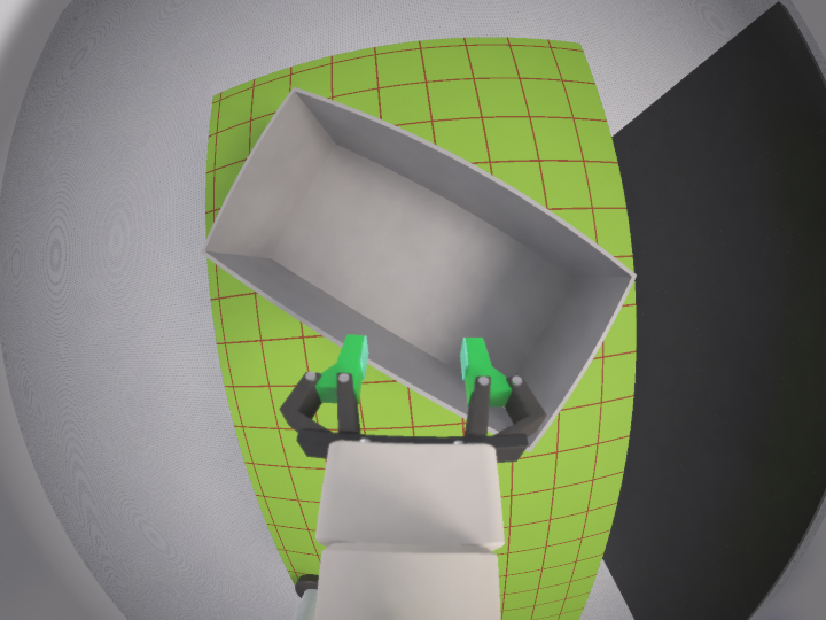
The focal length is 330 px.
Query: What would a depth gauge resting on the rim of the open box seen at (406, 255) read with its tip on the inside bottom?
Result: about 124 millimetres
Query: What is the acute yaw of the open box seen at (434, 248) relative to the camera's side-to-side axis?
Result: about 30 deg
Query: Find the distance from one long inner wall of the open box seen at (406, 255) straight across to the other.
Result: about 156 millimetres
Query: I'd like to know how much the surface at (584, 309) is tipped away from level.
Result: about 90 deg
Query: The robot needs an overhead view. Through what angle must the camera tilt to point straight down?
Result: about 7 deg
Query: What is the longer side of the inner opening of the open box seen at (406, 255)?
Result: about 313 millimetres
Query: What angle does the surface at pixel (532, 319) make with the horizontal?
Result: about 0 deg
